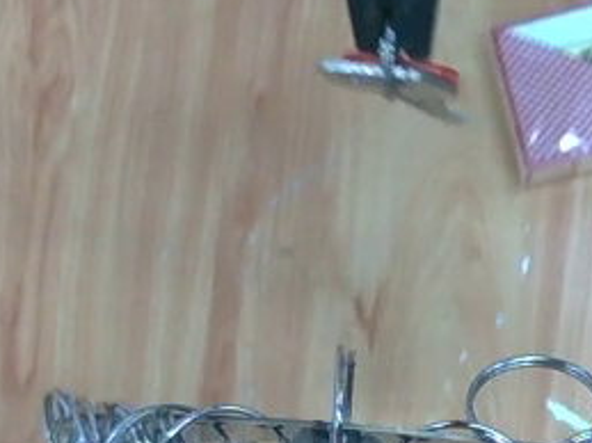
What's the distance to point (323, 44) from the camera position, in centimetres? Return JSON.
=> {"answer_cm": 46.0}
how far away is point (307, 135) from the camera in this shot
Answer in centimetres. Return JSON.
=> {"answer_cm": 45.1}
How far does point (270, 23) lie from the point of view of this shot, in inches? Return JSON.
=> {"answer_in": 18.4}
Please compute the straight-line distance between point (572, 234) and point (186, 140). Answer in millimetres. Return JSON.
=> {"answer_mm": 178}
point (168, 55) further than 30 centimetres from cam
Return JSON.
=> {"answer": true}
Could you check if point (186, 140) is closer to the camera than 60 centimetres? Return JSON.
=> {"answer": true}
